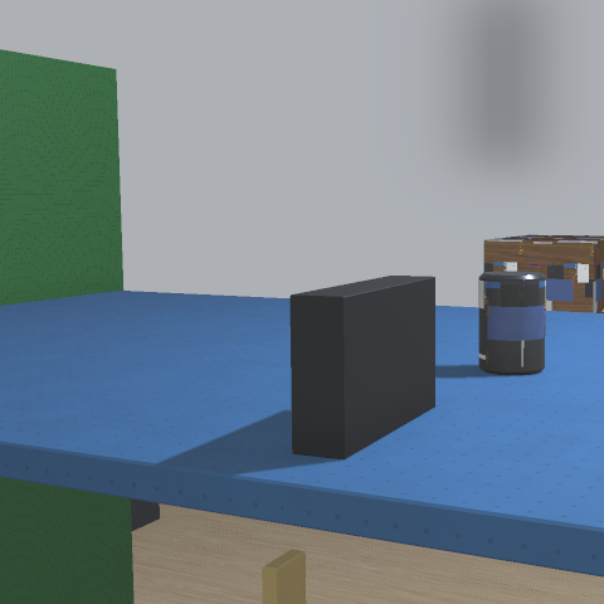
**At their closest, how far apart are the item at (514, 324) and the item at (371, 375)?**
17.9 cm

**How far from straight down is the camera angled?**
84 degrees

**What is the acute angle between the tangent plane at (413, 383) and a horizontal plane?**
90 degrees

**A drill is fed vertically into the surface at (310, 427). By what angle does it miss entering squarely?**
90 degrees

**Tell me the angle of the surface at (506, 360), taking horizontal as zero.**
90 degrees

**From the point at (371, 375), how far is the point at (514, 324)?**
32.9 cm

